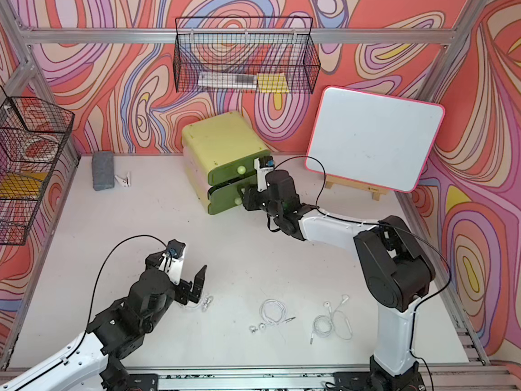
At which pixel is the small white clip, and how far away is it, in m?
(126, 181), 1.116 m
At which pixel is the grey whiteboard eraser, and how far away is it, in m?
(103, 172), 1.137 m
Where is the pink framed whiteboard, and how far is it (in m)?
(383, 141), 1.073 m
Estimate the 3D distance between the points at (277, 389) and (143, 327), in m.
0.380
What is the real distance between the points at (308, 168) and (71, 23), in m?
0.822
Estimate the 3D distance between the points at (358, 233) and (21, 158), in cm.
79.7
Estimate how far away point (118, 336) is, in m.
0.575
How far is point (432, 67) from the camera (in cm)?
98.7
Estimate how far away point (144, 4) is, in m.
0.870
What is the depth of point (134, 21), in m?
0.903
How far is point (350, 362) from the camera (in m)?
0.795
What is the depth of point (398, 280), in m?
0.525
